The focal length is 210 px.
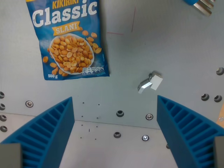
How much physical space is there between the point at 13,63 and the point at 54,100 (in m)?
0.099

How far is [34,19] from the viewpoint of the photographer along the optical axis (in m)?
0.337

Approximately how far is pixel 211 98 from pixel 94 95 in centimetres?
22.6

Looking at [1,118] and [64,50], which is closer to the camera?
[64,50]

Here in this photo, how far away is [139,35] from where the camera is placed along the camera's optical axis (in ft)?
1.180

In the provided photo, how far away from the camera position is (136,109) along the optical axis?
0.422 meters

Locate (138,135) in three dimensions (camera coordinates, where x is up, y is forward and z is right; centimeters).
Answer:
(-10.5, 44.9, 5.2)

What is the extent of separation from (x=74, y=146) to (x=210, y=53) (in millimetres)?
327

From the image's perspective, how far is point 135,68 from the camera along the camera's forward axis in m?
0.385

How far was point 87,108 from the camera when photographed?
41.9cm

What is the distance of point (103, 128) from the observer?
17.31 inches

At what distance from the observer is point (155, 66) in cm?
38.3

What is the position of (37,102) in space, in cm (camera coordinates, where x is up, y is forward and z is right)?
(-3.1, 41.1, -14.6)

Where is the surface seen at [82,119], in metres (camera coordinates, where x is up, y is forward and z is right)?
(-0.068, 0.430, -0.063)

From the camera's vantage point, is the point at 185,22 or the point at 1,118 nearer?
the point at 185,22

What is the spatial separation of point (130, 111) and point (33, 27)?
0.764 feet

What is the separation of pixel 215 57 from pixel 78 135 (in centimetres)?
30.5

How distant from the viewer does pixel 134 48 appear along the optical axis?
369 millimetres

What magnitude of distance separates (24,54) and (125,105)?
207 millimetres

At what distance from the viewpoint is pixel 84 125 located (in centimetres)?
43.5
